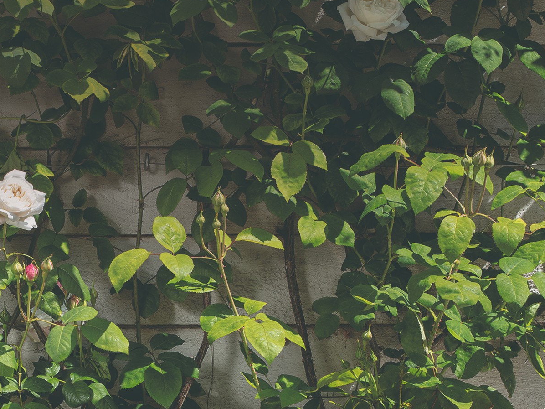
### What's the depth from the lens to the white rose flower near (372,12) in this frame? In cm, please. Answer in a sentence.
The range from the camera to the white rose flower near (372,12) is 151.4 cm.

